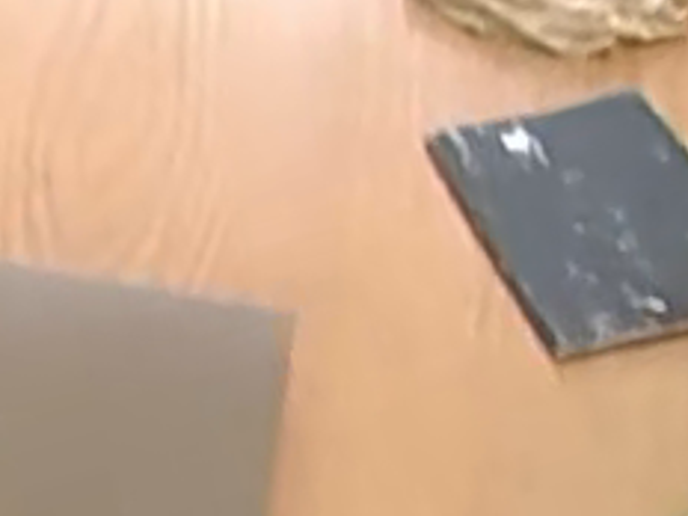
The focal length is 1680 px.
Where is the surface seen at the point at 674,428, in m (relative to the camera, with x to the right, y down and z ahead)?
(0.118, 0.061, 0.631)

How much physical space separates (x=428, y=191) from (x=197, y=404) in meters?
0.144

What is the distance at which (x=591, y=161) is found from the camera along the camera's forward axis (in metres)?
0.712

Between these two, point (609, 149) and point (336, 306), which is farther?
point (609, 149)

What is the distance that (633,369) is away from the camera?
653 mm

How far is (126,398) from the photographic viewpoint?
624 mm

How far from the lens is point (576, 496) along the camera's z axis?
0.606 meters

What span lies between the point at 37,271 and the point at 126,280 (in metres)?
0.035

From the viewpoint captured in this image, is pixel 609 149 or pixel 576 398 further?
pixel 609 149

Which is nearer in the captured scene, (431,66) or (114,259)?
(114,259)

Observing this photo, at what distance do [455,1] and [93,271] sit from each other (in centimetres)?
22.1

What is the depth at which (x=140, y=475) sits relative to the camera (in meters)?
0.608

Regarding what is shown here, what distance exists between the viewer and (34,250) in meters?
0.654

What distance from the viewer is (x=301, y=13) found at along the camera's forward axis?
77.4 cm

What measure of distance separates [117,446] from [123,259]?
79mm

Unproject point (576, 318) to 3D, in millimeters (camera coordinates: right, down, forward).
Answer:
(88, 23, 663)

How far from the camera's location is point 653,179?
28.29 inches

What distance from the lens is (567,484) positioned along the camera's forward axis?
0.611m

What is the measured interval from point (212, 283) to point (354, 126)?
11.2 centimetres

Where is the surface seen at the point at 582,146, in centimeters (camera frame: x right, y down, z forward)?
(9.8, -4.6, 71.7)

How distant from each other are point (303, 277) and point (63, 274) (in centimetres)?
9.4
